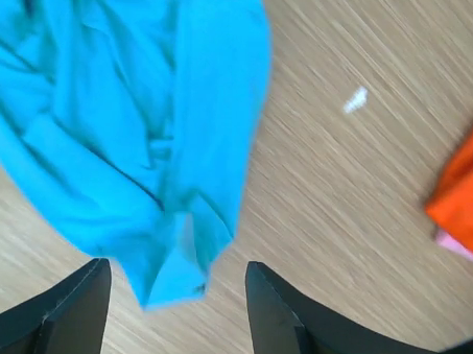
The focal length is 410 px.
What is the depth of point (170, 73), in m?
0.34
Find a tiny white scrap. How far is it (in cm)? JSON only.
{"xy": [359, 98], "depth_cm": 38.2}
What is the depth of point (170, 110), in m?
0.34
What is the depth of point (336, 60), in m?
0.37
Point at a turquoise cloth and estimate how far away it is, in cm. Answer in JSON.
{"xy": [111, 84], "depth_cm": 32.4}
